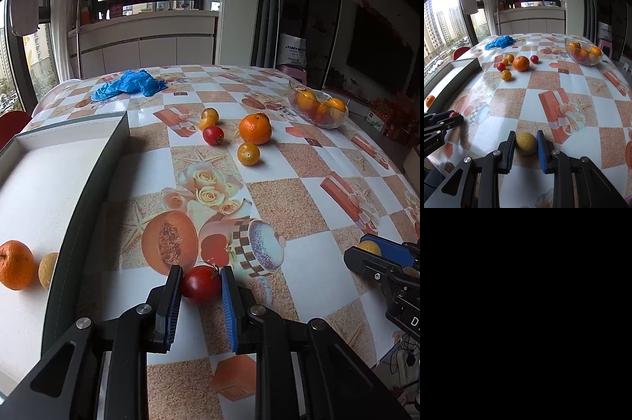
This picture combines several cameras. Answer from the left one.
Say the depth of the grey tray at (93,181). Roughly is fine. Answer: 14 centimeters
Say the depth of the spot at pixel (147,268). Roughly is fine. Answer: 13 centimeters
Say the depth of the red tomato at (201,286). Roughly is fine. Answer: 11 centimeters
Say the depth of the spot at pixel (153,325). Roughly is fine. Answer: 7 centimeters
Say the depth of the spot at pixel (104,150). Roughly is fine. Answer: 15 centimeters
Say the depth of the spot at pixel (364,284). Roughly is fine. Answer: 13 centimeters
